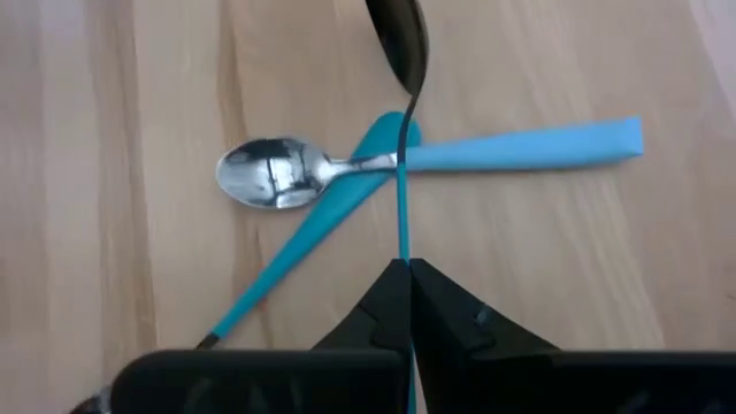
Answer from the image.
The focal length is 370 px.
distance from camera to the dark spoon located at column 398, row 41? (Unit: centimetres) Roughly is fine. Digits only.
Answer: 15
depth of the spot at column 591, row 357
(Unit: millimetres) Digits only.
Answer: 35
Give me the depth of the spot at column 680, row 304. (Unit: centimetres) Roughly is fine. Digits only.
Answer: 13
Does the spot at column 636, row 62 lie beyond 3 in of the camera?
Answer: yes
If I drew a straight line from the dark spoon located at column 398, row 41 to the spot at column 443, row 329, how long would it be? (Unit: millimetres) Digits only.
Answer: 120
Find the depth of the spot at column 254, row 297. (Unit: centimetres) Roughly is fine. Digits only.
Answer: 14
